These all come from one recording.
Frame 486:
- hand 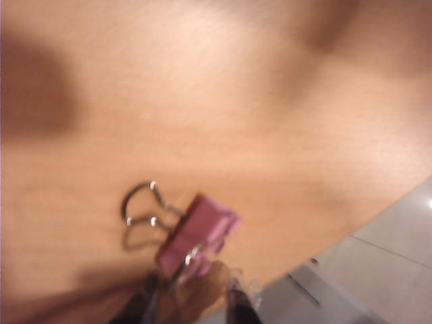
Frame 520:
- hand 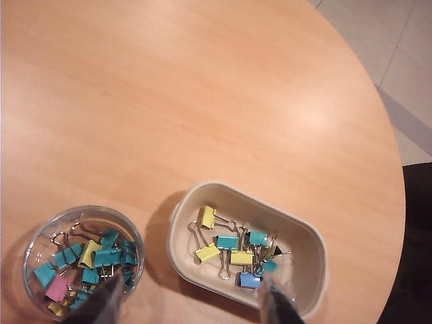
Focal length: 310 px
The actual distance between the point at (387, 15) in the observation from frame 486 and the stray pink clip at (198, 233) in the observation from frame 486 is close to 9.4 cm.
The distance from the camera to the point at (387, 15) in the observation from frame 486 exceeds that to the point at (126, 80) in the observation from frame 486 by 2.0 cm.
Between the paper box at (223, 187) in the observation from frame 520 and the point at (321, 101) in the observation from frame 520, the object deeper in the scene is the point at (321, 101) in the observation from frame 520.
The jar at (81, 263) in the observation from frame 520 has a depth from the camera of 29.8 cm.
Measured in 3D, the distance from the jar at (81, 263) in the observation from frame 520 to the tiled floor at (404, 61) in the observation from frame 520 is 207.9 cm.
